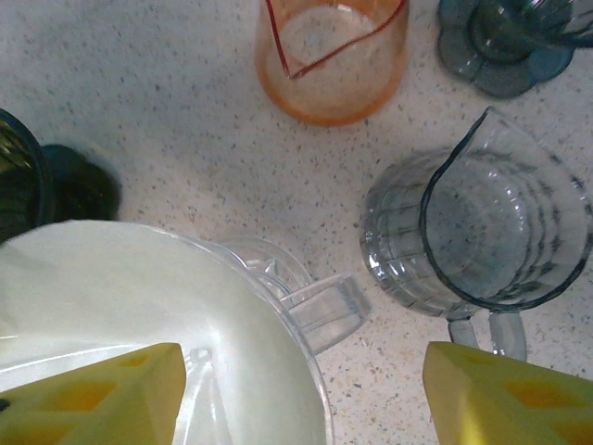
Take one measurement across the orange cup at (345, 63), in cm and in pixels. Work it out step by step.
Physical size ≈ 10.8 cm
Opposite edges: (256, 63), (405, 63)
Apparent size = 405 − 256 = 149 px
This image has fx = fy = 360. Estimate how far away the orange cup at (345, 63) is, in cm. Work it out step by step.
Distance from the camera = focal length × physical size ÷ apparent size = 360 × 10.8 ÷ 149 = 26.1 cm
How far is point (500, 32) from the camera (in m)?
0.22
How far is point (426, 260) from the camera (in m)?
0.17
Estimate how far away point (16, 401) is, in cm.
6.4
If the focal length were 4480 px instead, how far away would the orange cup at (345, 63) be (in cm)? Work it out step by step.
Distance from the camera = focal length × physical size ÷ apparent size = 4480 × 10.8 ÷ 149 = 324.7 cm
